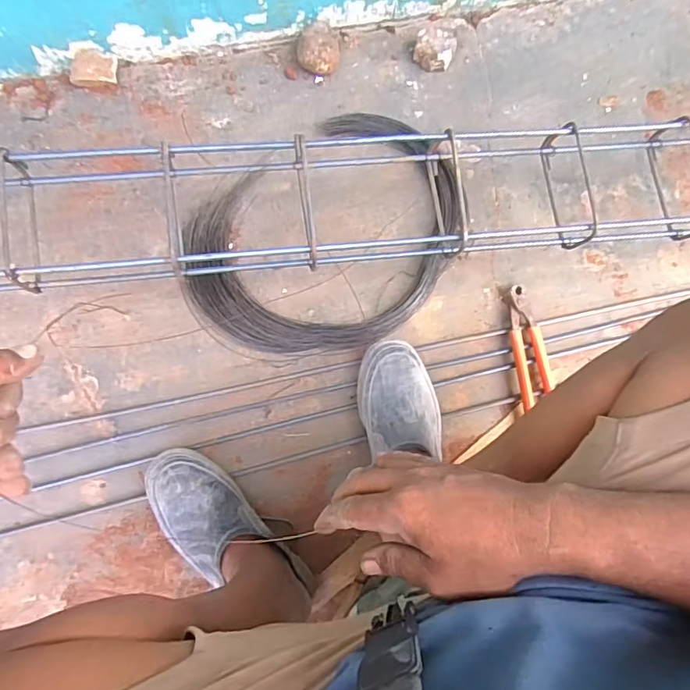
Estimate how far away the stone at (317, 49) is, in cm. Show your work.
Endpoints: (317, 21), (317, 76)
Real span: about 8.6 cm
Span in pixels = 76 - 21 = 55 px
Focal length: about 490 px
Distance = focal length * real span / span in pixels = 490 * 8.6 / 55 = 76.6 cm
